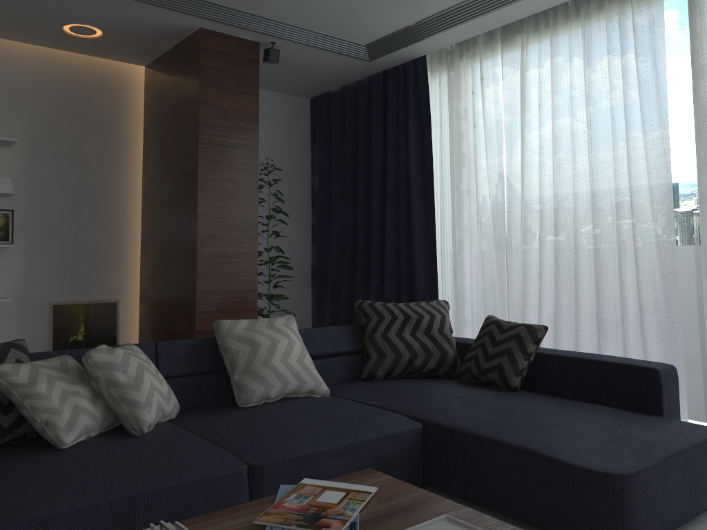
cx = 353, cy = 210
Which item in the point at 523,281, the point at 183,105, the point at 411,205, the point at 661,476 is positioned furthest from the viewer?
the point at 411,205

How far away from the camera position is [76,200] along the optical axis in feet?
15.2

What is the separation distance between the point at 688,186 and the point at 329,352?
2.17 meters

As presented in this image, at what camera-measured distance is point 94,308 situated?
4649 mm

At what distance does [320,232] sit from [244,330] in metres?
2.75

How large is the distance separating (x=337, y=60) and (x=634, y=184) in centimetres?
241

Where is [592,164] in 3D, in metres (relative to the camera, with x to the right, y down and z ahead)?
(1.42, -0.27, 3.62)

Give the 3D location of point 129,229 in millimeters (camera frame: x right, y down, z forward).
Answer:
(-1787, 150, 4864)

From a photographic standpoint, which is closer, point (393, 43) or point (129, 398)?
point (129, 398)

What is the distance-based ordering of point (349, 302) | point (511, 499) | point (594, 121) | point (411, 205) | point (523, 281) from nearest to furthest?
point (511, 499), point (594, 121), point (523, 281), point (411, 205), point (349, 302)

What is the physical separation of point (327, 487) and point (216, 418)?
1.06m

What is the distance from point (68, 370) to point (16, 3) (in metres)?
2.49

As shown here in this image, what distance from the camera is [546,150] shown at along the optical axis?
3.94 meters

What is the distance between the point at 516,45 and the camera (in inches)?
163

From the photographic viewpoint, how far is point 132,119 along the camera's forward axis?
494 cm

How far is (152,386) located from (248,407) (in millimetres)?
485

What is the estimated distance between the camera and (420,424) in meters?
2.57

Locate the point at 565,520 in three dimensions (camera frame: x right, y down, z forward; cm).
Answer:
(72, 105, 206)

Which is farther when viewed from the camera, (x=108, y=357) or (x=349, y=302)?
(x=349, y=302)

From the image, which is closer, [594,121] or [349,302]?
[594,121]

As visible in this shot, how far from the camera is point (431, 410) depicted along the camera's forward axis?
8.79 feet

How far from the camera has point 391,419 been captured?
260 centimetres

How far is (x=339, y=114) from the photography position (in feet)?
18.2
